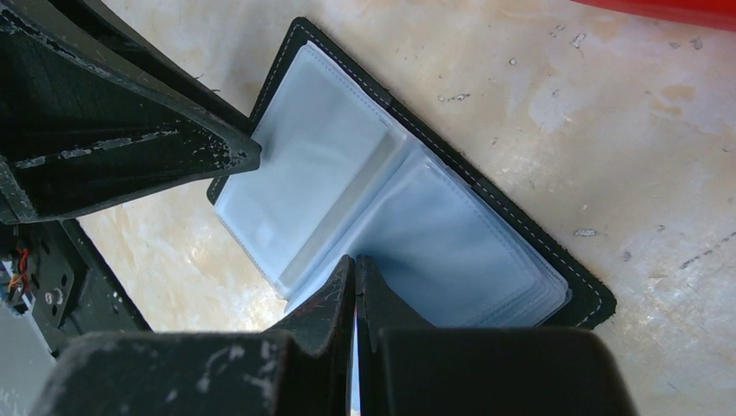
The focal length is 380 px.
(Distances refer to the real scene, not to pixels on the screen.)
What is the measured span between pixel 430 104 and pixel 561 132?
0.148ft

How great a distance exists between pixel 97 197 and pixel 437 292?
129mm

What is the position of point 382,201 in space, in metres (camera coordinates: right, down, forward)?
(0.005, -0.003, 0.141)

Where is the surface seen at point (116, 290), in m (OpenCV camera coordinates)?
(-0.179, 0.057, 0.265)

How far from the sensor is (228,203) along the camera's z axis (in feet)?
0.60

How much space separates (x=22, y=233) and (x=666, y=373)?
1.376ft

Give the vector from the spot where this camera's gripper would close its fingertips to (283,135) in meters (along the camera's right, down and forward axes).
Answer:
(-0.032, -0.053, 0.012)

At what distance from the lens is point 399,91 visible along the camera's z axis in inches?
5.60

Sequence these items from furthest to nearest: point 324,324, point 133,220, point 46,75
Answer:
1. point 133,220
2. point 46,75
3. point 324,324

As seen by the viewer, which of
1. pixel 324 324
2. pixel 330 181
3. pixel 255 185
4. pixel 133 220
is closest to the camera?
pixel 324 324

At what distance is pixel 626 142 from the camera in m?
0.11

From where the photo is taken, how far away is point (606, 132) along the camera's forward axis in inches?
4.38

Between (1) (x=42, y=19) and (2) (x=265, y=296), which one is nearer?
(1) (x=42, y=19)

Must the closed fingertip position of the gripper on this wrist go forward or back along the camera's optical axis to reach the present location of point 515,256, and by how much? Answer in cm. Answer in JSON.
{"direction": "back", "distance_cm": 2.8}

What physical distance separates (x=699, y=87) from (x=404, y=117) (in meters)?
0.09

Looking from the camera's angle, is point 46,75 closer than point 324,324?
No

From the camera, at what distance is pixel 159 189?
0.479 feet

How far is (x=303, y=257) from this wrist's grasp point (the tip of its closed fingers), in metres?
0.03

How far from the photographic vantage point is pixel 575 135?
115 mm

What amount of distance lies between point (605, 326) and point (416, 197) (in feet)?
0.24

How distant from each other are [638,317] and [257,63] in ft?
0.59

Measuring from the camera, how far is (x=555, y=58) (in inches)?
4.54

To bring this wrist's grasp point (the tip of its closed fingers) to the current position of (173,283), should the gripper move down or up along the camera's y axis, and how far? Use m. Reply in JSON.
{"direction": "down", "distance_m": 0.025}

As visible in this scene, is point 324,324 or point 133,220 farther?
point 133,220

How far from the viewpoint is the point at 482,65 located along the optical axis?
12.7 cm

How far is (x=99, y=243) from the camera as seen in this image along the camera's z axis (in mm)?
271

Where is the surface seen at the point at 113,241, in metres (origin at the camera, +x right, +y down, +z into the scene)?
(-0.178, 0.022, 0.260)
